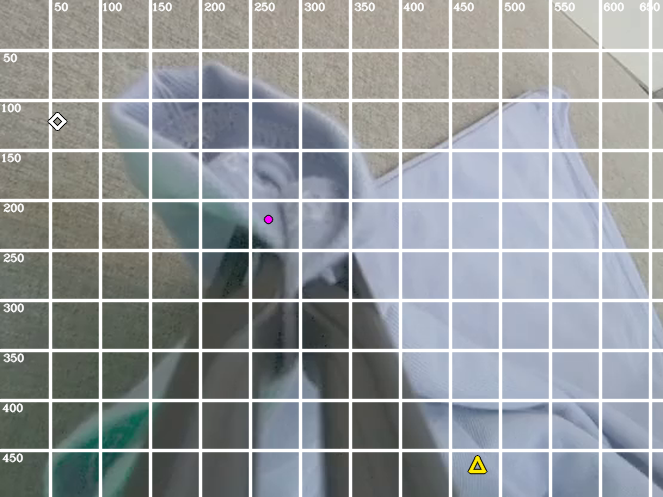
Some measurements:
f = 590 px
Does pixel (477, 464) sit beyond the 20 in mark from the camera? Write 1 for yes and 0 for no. 0
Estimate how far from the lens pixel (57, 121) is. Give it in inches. That's 6.5 in.
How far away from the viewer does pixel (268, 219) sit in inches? Looks like 3.5 in.
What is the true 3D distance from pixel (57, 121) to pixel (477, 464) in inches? That's roughly 7.5 in.
